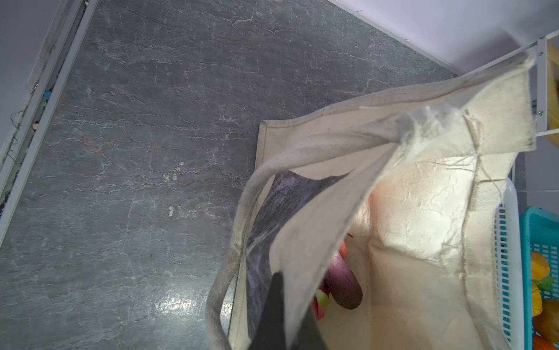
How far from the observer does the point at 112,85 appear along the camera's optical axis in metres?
0.289

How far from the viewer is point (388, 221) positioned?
0.307 meters

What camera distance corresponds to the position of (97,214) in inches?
10.46

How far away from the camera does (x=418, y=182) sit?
0.272 meters

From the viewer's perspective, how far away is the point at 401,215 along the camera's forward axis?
29.4 cm

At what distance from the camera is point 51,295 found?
24.2cm

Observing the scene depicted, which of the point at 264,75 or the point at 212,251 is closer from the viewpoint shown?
the point at 212,251

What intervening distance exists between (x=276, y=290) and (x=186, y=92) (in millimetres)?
334

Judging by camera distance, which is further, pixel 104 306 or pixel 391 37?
pixel 391 37

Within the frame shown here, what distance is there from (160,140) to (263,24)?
0.914 feet

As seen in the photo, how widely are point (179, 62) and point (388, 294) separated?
1.538ft

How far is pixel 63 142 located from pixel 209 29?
272mm

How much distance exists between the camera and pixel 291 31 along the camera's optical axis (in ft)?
1.307

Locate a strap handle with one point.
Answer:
(242, 218)

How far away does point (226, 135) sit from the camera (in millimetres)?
333

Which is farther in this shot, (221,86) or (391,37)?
(391,37)

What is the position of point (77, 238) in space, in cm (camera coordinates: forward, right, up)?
(25.6, -26.9, -8.0)

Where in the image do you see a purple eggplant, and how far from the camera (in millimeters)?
(345, 281), 273 millimeters

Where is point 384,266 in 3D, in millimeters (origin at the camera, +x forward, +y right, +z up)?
(306, 158, -137)
